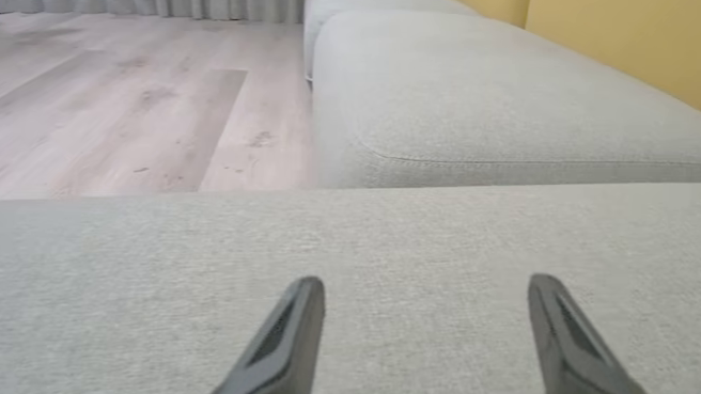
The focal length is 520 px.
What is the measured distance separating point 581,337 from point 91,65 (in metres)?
2.473

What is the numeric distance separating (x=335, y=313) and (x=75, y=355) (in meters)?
0.098

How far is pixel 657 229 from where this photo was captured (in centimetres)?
29.8

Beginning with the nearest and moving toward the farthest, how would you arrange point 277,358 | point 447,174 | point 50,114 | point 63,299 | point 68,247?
point 277,358
point 63,299
point 68,247
point 447,174
point 50,114

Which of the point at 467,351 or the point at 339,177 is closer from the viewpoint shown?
the point at 467,351

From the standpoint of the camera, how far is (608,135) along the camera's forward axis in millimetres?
579

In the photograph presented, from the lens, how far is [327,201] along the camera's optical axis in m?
0.347

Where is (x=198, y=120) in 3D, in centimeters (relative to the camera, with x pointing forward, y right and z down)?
(169.0, -45.5, -23.0)

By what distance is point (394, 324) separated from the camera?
0.216 m

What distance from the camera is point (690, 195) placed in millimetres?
360

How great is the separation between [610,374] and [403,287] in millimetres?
168

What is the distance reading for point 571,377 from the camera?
0.076 metres

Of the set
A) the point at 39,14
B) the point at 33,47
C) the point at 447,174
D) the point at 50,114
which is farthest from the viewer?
the point at 39,14

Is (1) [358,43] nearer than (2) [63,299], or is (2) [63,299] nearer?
(2) [63,299]

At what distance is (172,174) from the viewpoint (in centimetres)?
131.1

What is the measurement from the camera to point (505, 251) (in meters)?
0.270

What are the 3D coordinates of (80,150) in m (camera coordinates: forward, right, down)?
(1.447, -0.684, -0.116)

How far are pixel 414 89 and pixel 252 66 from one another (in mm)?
1798

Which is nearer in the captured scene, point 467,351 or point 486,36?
point 467,351

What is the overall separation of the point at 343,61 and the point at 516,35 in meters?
0.475

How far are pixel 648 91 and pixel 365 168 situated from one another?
52.0 cm

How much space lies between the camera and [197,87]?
2031 mm

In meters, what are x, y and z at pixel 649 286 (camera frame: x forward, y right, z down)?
(0.236, 0.146, 0.043)
